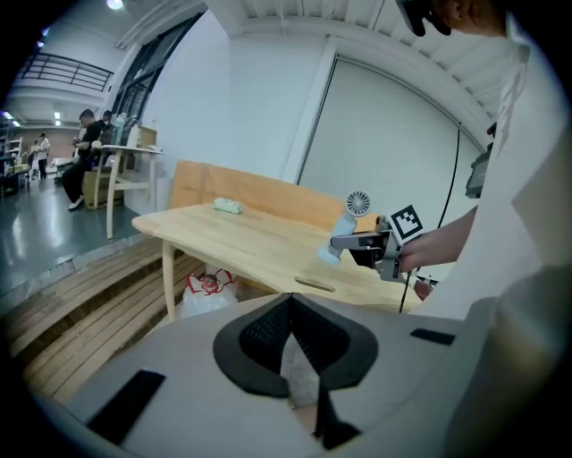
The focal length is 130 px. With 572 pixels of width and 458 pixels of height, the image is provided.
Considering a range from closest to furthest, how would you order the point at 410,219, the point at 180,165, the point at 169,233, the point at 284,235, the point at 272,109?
the point at 410,219
the point at 169,233
the point at 284,235
the point at 272,109
the point at 180,165

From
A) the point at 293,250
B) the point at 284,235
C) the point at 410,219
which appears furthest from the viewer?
the point at 284,235

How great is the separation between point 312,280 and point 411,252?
267 mm

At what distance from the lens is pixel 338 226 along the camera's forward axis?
0.987ft

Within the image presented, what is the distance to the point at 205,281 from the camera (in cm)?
52.5

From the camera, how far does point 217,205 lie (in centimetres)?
74.8

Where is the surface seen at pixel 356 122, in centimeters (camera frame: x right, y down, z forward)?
(63.4, -97.6, 99.8)

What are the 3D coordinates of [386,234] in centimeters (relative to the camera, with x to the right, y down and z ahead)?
(19.4, 1.5, 23.3)

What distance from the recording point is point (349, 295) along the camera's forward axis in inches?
13.86

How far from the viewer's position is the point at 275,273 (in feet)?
1.210

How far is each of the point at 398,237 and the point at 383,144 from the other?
1.334m

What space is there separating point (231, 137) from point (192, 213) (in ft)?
2.802

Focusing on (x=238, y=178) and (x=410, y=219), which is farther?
(x=238, y=178)

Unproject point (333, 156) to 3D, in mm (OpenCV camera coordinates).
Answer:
(410, -634, 1104)

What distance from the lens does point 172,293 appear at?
20.47 inches

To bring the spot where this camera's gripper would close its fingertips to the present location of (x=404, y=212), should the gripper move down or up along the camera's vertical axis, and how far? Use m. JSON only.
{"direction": "up", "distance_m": 0.081}

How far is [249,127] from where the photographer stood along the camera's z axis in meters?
0.987

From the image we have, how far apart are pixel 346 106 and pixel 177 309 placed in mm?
2241

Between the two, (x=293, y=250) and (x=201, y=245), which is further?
(x=293, y=250)

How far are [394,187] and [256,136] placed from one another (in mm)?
1350

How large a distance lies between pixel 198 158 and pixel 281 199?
946 mm

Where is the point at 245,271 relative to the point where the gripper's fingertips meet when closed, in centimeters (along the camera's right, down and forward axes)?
(-12.5, 6.8, 23.8)

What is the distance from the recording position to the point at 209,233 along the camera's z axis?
1.532ft

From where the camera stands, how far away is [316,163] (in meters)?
1.136

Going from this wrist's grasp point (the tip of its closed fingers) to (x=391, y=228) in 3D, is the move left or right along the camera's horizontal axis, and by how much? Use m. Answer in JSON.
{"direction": "right", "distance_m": 0.195}

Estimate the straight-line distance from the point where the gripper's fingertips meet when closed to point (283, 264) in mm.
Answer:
322

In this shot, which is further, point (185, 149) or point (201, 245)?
point (185, 149)
